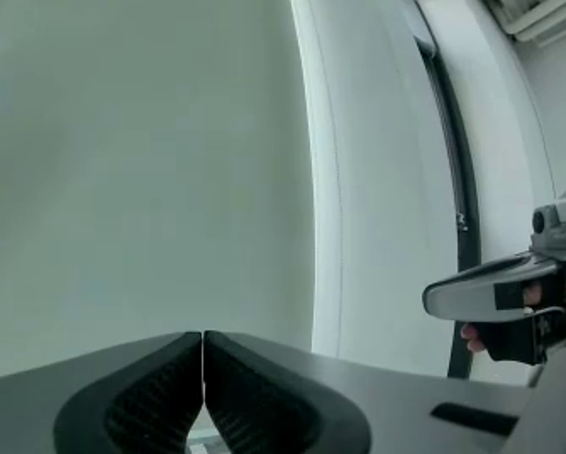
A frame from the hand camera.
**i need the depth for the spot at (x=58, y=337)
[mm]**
Looks like 267 mm.

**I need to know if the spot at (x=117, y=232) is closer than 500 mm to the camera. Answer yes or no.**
yes

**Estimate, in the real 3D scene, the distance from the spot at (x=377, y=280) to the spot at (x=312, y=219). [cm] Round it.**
Just about 16 cm.

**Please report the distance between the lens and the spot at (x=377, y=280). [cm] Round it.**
I'd estimate 42 cm.

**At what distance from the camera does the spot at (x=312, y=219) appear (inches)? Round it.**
It's about 20 in away.

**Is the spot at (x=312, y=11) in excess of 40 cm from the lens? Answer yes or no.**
yes

